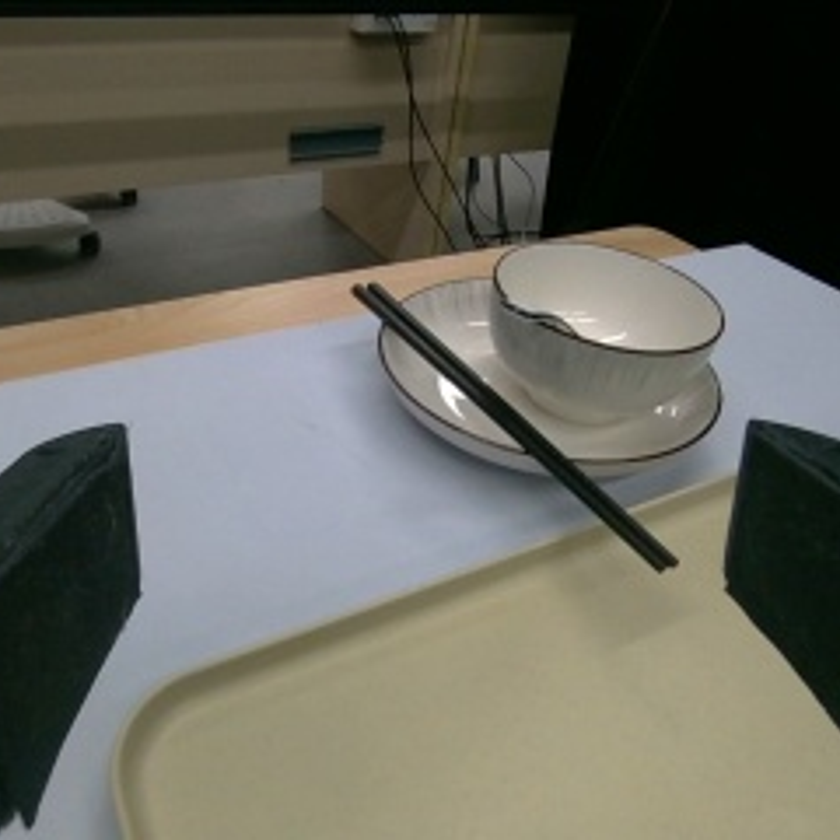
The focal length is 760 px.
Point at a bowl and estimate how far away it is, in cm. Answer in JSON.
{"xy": [607, 323], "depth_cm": 41.8}
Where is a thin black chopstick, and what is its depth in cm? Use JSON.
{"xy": [376, 299], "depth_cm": 42.2}
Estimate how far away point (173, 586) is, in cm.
29.9
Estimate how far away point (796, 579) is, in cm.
8.4
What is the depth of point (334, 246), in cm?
197.8
